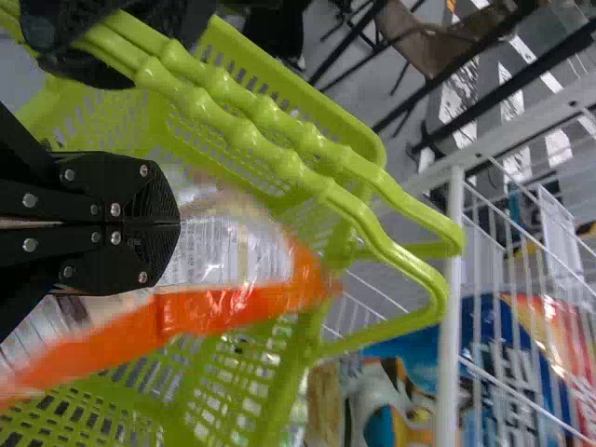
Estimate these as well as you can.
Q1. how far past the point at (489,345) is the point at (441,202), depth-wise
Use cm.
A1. ~178.0 centimeters

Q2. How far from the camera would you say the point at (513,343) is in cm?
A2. ~34.6 centimeters

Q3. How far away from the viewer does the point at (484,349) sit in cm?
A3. ~35.0 centimeters

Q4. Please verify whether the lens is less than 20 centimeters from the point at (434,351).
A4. nope

